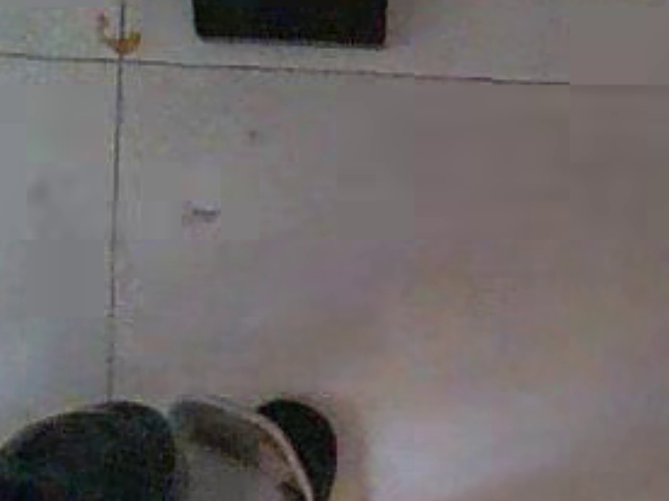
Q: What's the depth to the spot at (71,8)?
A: approx. 24.9 inches
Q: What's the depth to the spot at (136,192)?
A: approx. 24.8 inches
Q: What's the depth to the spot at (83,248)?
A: approx. 24.9 inches
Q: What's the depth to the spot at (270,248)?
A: approx. 24.5 inches
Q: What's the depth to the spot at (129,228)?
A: approx. 24.8 inches
